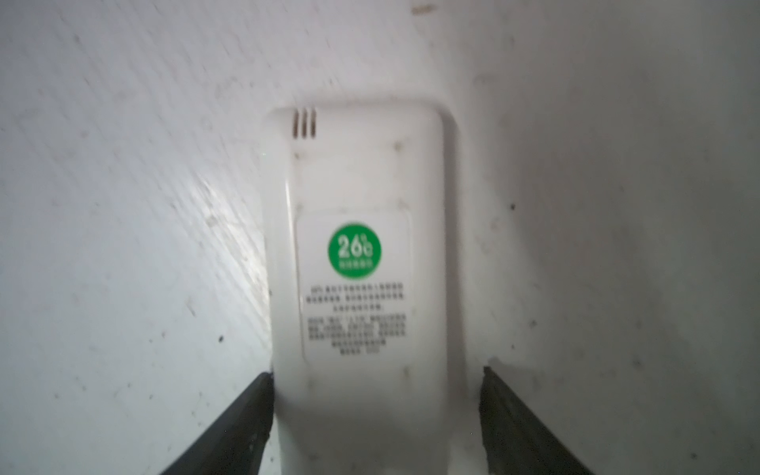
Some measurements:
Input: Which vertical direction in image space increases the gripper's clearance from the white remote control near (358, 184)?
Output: down
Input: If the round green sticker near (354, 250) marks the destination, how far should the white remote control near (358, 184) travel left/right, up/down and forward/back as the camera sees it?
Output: 0.1 cm left, 1.7 cm down, 0.1 cm forward
